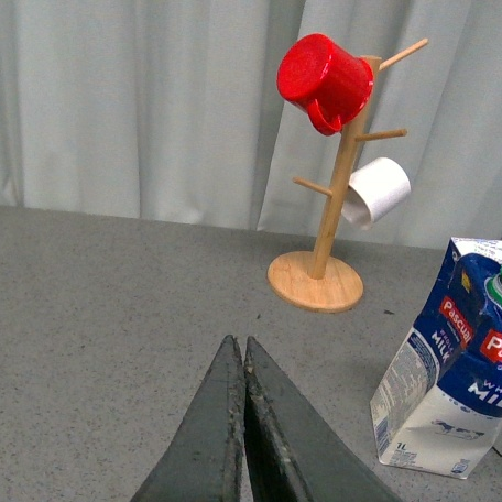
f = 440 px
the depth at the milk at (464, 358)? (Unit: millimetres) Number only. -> 303
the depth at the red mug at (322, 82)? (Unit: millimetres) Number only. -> 406
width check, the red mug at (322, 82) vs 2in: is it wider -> Yes.
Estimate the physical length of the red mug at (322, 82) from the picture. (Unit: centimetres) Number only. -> 9.4
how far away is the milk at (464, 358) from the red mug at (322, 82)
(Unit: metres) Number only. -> 0.266
